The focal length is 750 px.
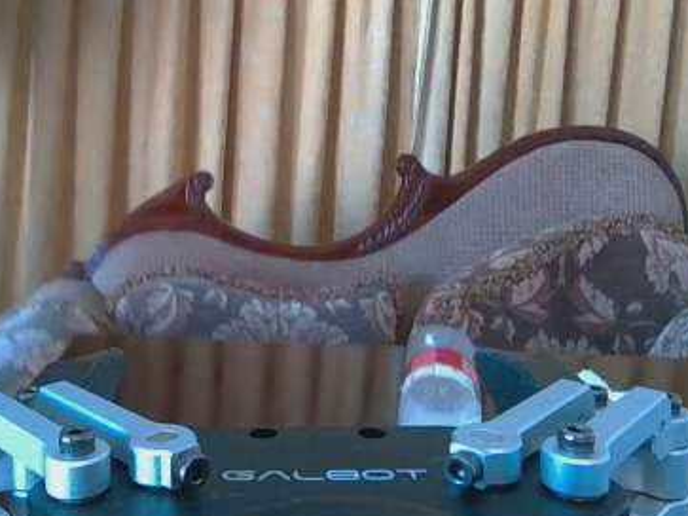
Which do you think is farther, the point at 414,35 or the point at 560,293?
the point at 414,35

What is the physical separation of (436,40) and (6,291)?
168.6 centimetres

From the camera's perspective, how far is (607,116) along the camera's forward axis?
8.764ft

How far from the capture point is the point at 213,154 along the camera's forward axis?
8.085ft

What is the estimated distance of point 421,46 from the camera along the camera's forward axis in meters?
2.499

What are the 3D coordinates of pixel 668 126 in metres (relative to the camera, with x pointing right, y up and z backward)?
(1.136, 0.470, -2.732)

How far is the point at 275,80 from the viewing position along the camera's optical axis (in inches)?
95.93

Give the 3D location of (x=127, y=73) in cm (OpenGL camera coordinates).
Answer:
(-71.6, 61.3, -238.3)

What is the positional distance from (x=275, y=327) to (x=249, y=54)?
1071 millimetres

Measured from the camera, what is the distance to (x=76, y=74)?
235.4 centimetres

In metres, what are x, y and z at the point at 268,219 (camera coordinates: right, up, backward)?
(-0.259, 0.134, -2.523)

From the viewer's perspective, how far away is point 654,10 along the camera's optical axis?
2.645 metres

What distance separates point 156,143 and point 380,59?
795mm

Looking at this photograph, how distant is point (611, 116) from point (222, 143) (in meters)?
1.362

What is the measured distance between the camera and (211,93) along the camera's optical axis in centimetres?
242.6

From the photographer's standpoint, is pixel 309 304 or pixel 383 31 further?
pixel 383 31

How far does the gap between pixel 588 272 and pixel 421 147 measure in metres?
0.868

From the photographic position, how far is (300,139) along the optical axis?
251.2 centimetres

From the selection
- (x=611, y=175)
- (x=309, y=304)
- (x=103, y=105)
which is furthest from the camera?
(x=103, y=105)

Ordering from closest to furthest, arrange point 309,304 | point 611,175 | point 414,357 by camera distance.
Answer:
point 414,357 < point 309,304 < point 611,175

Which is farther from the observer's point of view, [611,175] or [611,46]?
[611,46]

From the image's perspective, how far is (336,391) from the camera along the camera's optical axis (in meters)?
0.709

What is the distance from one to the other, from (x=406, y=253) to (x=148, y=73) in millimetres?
1061
